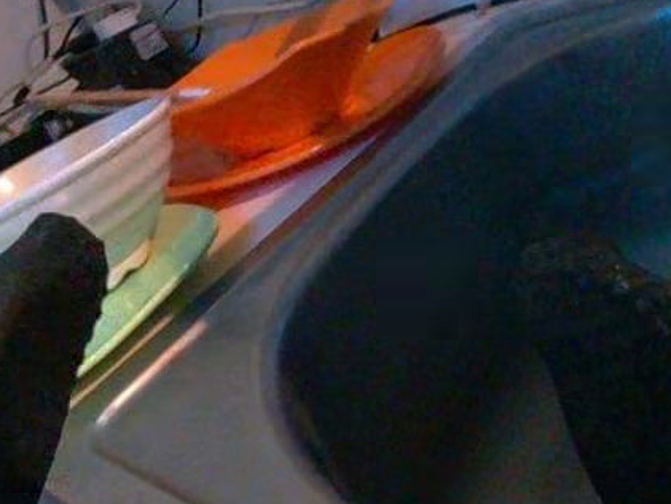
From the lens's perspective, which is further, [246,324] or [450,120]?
[450,120]

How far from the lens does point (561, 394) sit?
0.306ft

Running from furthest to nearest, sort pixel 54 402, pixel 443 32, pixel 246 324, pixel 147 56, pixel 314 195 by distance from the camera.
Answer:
pixel 147 56
pixel 443 32
pixel 314 195
pixel 246 324
pixel 54 402

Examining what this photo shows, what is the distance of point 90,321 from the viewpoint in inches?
3.69

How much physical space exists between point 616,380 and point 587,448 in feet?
0.038

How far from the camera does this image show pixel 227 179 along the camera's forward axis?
37.0cm

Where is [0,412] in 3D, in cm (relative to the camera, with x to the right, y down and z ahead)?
(-3.6, 1.7, 6.7)

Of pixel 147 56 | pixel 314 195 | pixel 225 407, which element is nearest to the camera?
pixel 225 407

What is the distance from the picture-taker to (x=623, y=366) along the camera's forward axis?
0.264ft

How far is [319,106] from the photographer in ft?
1.276

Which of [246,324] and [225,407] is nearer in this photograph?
[225,407]

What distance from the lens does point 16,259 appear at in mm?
82

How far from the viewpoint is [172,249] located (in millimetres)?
300

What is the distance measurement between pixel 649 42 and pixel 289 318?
10.26 inches

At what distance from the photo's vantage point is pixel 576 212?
1.329 ft

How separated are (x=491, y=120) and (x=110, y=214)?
0.220 m

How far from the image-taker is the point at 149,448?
19.6 cm

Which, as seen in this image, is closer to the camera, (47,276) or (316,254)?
(47,276)

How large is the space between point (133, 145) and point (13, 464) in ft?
0.753

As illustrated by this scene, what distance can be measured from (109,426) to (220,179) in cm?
19.3

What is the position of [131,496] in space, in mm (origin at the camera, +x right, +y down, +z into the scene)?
(-57, 68, 179)

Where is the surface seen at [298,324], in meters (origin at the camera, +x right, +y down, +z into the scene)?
(-0.015, 0.028, 0.257)
